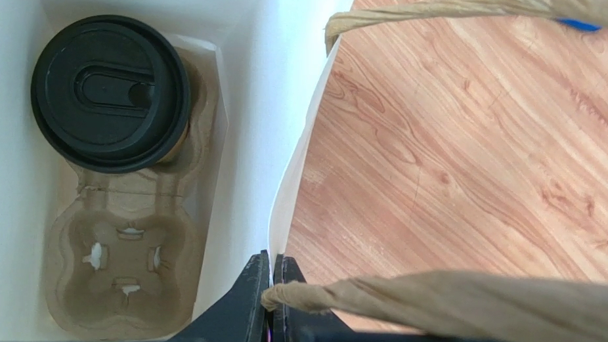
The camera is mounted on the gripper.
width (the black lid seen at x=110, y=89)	93 millimeters
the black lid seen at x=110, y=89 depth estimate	252 millimeters
